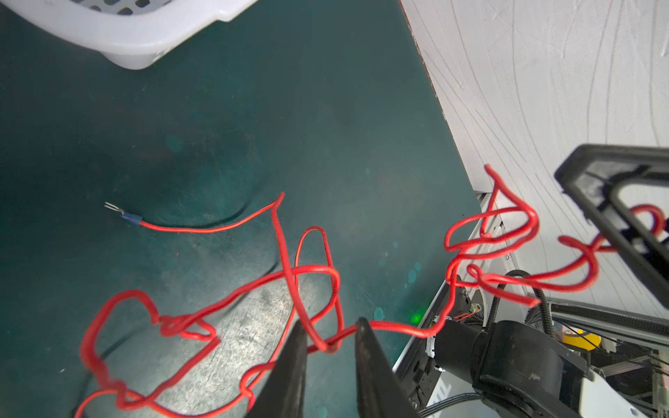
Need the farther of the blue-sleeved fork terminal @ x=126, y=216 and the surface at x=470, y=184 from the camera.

The surface at x=470, y=184.

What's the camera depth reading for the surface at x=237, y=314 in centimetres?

20.6 centimeters.

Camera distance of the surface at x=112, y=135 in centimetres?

16.8 centimeters.

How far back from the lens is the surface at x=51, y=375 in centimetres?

14.5 centimeters.

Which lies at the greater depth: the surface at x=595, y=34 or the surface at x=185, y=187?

The surface at x=595, y=34.

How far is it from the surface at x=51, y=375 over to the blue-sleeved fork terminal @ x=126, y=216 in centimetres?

9.7 centimeters.

